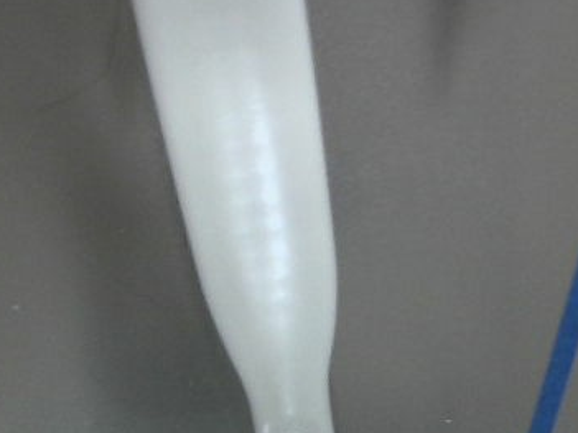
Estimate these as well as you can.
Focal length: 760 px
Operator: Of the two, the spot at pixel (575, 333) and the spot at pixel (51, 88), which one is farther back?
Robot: The spot at pixel (575, 333)
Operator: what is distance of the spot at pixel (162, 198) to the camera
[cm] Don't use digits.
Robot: Twenty-five centimetres
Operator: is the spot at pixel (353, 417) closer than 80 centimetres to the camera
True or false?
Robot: True
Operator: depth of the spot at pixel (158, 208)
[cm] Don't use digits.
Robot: Twenty-six centimetres
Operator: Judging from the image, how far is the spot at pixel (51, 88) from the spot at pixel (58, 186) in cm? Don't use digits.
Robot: Three centimetres
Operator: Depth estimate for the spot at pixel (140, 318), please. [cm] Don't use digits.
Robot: Twenty-eight centimetres
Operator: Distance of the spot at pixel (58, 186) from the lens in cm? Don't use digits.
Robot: Twenty-five centimetres
